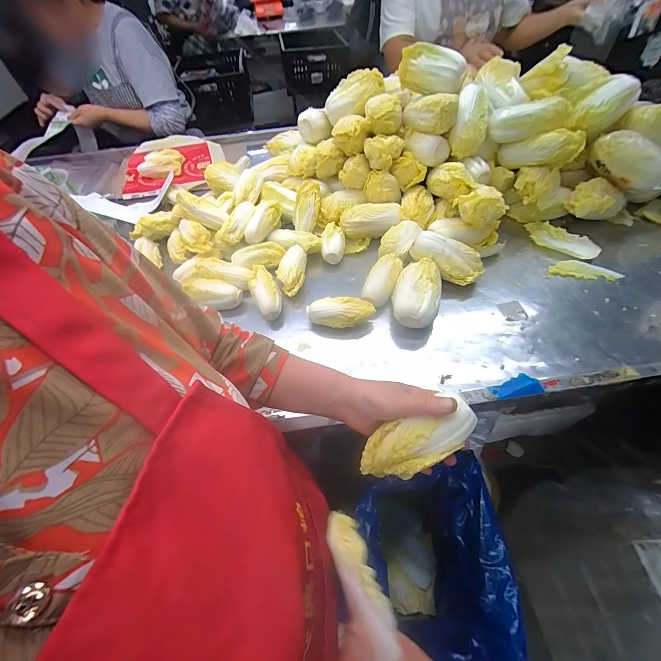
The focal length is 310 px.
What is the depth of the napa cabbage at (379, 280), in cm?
60.0
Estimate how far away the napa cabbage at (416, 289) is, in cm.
56.0
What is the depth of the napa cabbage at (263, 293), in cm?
58.9
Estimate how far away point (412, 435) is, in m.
0.314
